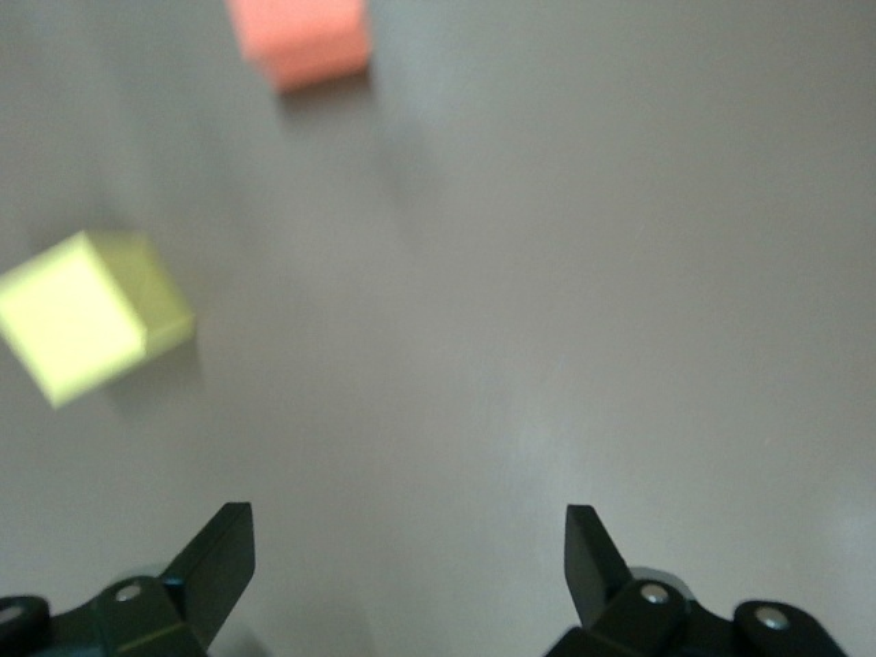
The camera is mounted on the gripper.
Keeping the yellow block at pixel (92,308) visible while masking the orange block at pixel (303,41), from which side of the image should a card slide in: left or right?
a: left b: right
Answer:
b: right
Along the image's horizontal, which way should someone push the orange block at pixel (303,41) to move it toward the yellow block at pixel (92,308), right or left?
a: right b: left
Answer:
b: left
If y counts upward from the bottom of the image, does min(y of the yellow block at pixel (92,308), y of the orange block at pixel (303,41)) equal the y of the yellow block at pixel (92,308)?
a: yes b: no
Answer:
a: yes
Scanning this photo from top to bottom, which do you reach first, the orange block at pixel (303,41) or the yellow block at pixel (92,308)?
a: the yellow block b: the orange block
Answer:
b: the orange block
